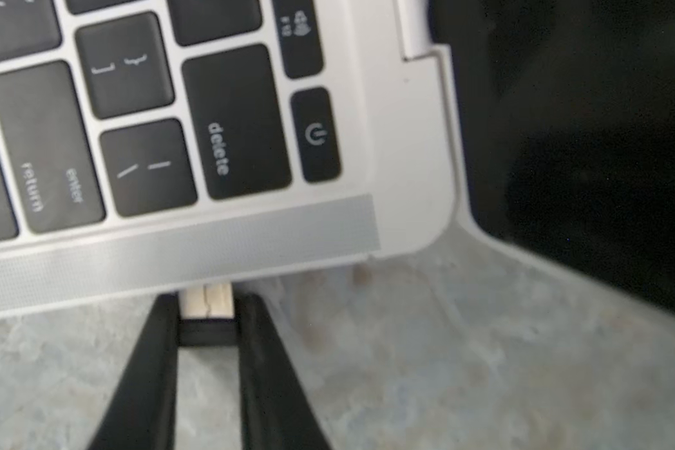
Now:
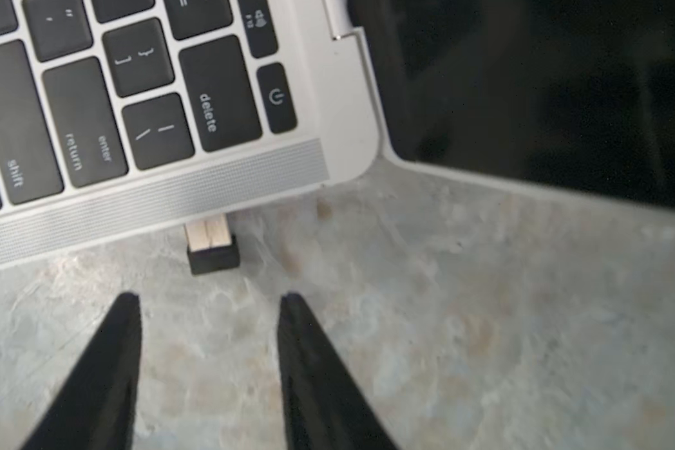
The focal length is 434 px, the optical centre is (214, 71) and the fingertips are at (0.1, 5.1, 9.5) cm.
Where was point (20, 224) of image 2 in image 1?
out of view
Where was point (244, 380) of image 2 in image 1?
out of view
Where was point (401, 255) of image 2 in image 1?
[457, 337]
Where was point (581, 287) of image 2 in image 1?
out of view
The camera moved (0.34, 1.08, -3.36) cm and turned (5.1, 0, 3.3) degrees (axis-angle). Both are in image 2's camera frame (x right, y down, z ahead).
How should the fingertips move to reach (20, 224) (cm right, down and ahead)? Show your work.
In image 1: out of view, so can't triangulate
Depth ≈ 12.1 cm
Right of the camera ≈ -5.4 cm
Down from the camera ≈ 4.0 cm
From the fingertips = (right, down, depth) - fingertips = (-5.4, 4.0, 12.1) - (0.1, 5.1, 9.5) = (-5.5, -1.1, 2.6) cm
Would the fingertips close on that exact spot? no
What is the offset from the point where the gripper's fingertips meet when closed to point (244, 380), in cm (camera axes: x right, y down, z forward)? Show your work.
In image 1: out of view, so can't triangulate
Depth ≈ 13.1 cm
Right of the camera ≈ 0.9 cm
Down from the camera ≈ 8.7 cm
From the fingertips = (right, down, depth) - fingertips = (0.9, 8.7, 13.1) - (0.1, 5.1, 9.5) = (0.8, 3.6, 3.6) cm
Would the fingertips close on that exact spot? no
